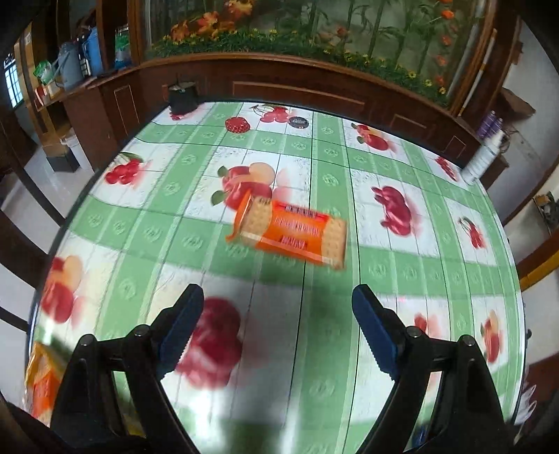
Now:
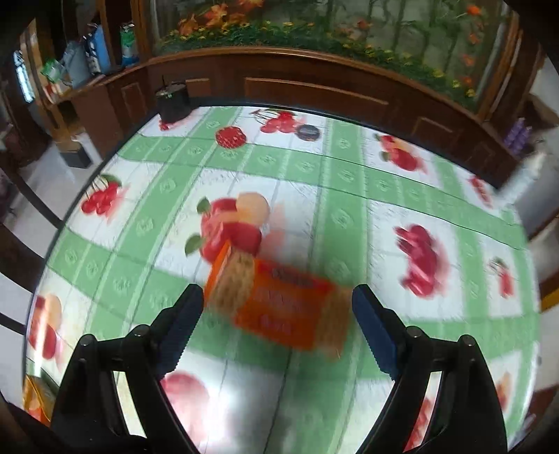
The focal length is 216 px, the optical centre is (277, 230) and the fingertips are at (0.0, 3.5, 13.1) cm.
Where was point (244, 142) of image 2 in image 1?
[248, 129]
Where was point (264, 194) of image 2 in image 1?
[270, 164]
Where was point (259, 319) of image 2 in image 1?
[280, 239]
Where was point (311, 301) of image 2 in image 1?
[316, 226]
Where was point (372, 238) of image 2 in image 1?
[355, 193]
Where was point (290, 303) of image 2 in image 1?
[301, 227]
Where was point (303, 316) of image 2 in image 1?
[312, 236]
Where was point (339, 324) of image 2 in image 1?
[339, 242]
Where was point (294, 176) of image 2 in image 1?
[291, 152]
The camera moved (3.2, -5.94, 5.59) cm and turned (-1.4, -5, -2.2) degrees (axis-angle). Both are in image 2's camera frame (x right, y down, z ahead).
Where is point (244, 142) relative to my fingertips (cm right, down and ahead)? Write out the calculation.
Same point in image 1: (248, 129)
Lens distortion: small
Without the rotation = (248, 129) rotated by (1.4, 5, 2.2) degrees = (271, 123)
Parallax in x = 271 − 244 = 27 px
Pixels from centre = 271 − 277 = -6 px
Depth = (focal length × move right − pixels from centre × move ahead) / parallax = (216 × 3.2 − (-6) × 5.59) / 27 = (691.2 − (-33.54)) / 27 = 724.74 / 27 = 26.8 cm
Right of the camera ≈ -4.3 cm
Down from the camera ≈ -11.7 cm
Offset = (right, down, depth) − fingertips = (-4.3, -11.7, 26.8) − (0.0, 3.5, 13.1) = (-4.3, -15.2, 13.7) cm
Would the fingertips close on that exact spot? no
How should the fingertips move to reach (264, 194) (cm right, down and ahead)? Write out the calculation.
Same point in image 1: (270, 164)
Lens distortion: too large to triangulate
Depth by eye ≈ 22.4 cm
Right of the camera = (x − centre x) × depth / focal length = (264 − 277) × 22.4 / 216 = -1.3 cm
Down from the camera = (y − centre y) × depth / focal length = (194 − 230) × 22.4 / 216 = -3.7 cm
Offset = (right, down, depth) − fingertips = (-1.3, -3.7, 22.4) − (0.0, 3.5, 13.1) = (-1.3, -7.2, 9.3) cm
Would the fingertips close on that exact spot? no
